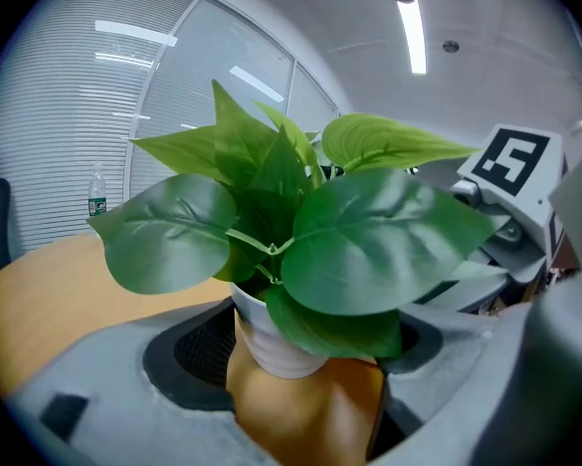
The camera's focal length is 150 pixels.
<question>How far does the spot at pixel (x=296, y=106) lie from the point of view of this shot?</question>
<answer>1.284 m</answer>
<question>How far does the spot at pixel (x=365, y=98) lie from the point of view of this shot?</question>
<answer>2.207 m</answer>
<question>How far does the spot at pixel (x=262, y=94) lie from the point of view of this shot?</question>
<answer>0.961 m</answer>
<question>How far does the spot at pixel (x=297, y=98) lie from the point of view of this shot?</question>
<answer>1.264 m</answer>
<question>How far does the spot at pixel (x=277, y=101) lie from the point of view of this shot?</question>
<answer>1.092 m</answer>
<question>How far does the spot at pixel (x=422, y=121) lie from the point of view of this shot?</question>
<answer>1.811 m</answer>
